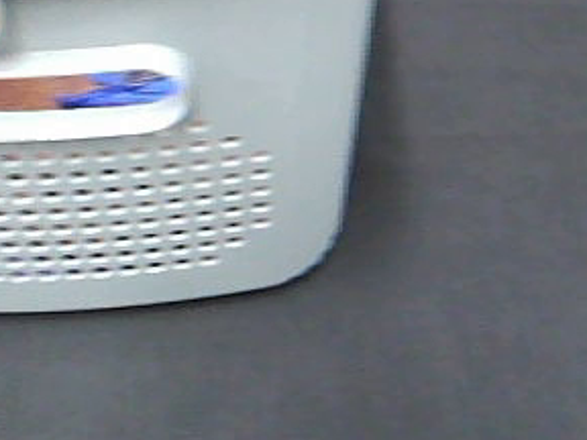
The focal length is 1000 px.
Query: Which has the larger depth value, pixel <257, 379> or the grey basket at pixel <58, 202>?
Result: pixel <257, 379>
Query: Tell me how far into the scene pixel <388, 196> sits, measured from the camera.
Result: 46 centimetres
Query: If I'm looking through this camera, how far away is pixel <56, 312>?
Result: 42 centimetres
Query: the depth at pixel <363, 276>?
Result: 43 centimetres
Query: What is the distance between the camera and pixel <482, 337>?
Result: 41 centimetres
